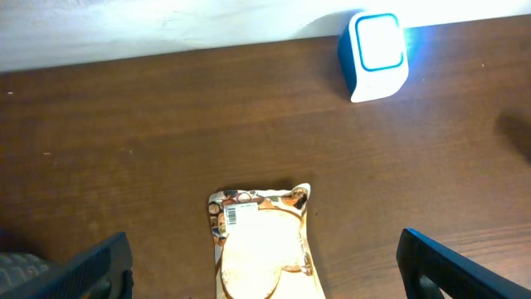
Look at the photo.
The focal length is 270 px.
**Current distance from fingertips to the packet? (in centimetres)**
30.4

